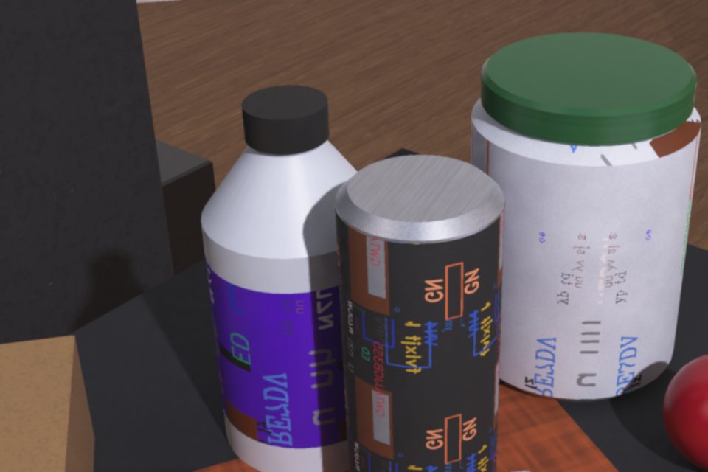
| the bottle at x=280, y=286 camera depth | 39.8 cm |
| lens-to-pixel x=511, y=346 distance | 46.8 cm |
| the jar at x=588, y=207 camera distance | 42.3 cm |
